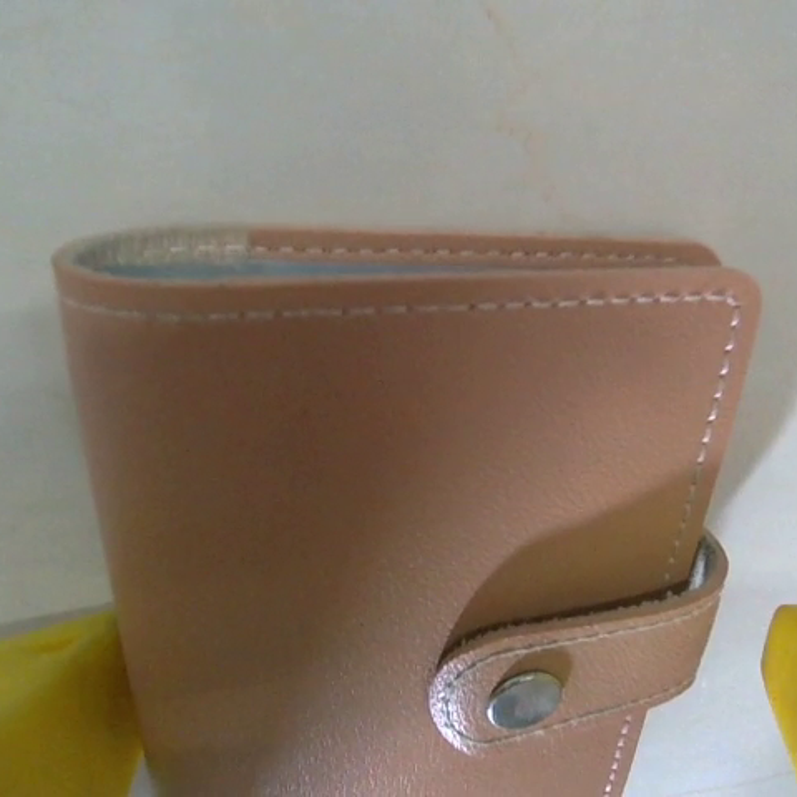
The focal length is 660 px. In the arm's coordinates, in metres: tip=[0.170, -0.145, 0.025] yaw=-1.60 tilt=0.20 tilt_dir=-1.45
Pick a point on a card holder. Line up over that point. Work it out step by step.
Card holder: pixel (400, 498)
Going straight down, the gripper lands at: (461, 640)
Gap right in the picture ≈ -0.009 m
Gap up in the picture ≈ 0.032 m
Picture right, in the arm's axes = (cos(yaw), sin(yaw)) = (cos(-1.60), sin(-1.60)) = (-0.029, -1.000)
Picture up, in the arm's axes = (-sin(yaw), cos(yaw)) = (1.000, -0.029)
Move = gap right · picture right + gap up · picture up = -0.009 · (-0.029, -1.000) + 0.032 · (1.000, -0.029) = (0.032, 0.008) m
Target = tip + move = (0.170, -0.145) + (0.032, 0.008) = (0.202, -0.137) m
Length of the move = √(0.032² + 0.008²) = 0.033 m
Lined up already (within 0.02 m)? 0.033 ≥ 0.02, so no
